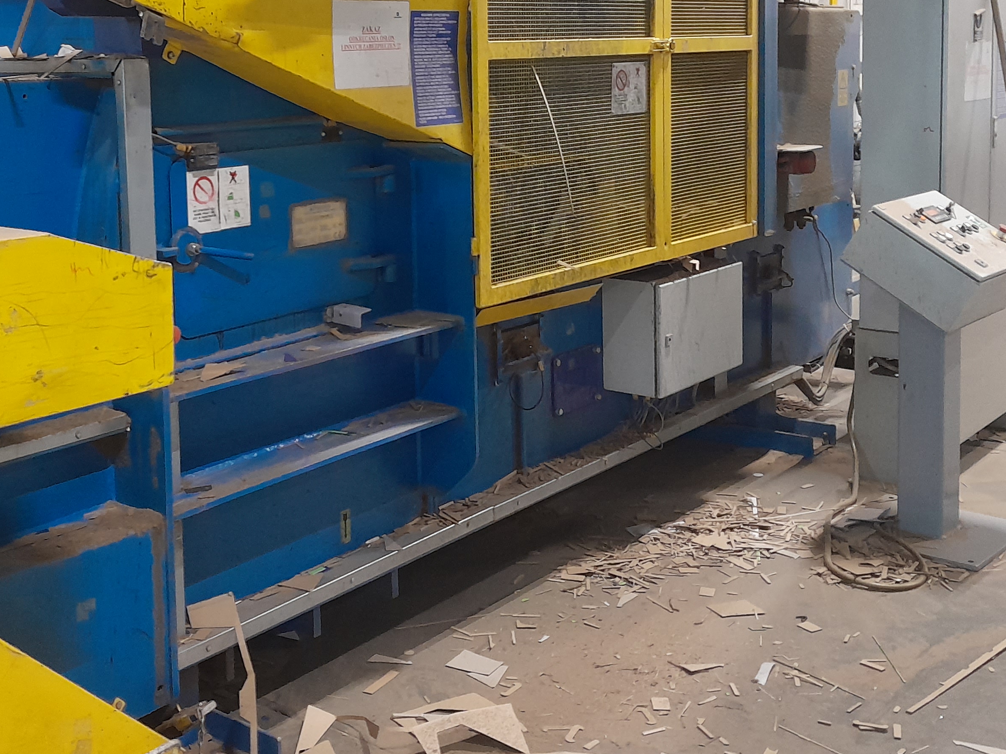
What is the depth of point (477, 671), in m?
3.574
